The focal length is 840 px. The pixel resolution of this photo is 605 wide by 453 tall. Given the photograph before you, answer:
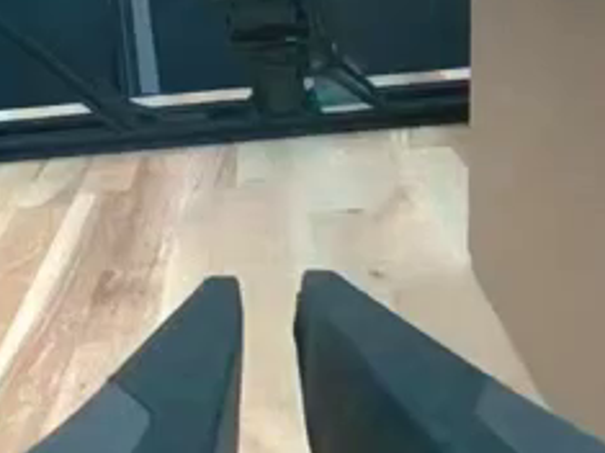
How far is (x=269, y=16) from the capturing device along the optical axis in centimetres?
60.6

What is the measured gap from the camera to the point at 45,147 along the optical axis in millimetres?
780

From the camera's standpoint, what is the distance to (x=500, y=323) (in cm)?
45.5

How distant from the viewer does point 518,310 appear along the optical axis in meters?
0.416

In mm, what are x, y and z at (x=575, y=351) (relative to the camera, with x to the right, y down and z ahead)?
(103, 47, 342)

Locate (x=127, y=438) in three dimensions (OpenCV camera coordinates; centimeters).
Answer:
(-1.3, 1.6, 6.3)

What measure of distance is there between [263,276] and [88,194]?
22.2 centimetres

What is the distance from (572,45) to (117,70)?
640 millimetres

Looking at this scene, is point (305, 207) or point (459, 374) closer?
point (459, 374)

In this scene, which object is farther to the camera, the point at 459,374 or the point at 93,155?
the point at 93,155

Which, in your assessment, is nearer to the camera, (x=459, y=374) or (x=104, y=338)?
(x=459, y=374)

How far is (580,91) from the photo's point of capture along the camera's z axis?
305mm

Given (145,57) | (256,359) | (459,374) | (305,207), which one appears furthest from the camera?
(145,57)

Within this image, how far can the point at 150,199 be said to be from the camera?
2.163 ft

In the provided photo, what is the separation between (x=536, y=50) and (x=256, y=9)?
0.984 ft

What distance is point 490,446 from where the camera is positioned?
66 millimetres

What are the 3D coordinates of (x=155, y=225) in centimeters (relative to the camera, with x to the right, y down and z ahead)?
(-11.1, -0.1, 61.5)

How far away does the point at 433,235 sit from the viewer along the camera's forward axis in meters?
0.570

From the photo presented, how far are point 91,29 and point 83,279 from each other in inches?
15.77

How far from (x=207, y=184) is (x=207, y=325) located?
60.7cm

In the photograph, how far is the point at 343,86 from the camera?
78.3 centimetres

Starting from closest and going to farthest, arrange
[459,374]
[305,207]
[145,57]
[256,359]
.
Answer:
[459,374]
[256,359]
[305,207]
[145,57]

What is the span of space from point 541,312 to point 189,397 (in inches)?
12.90
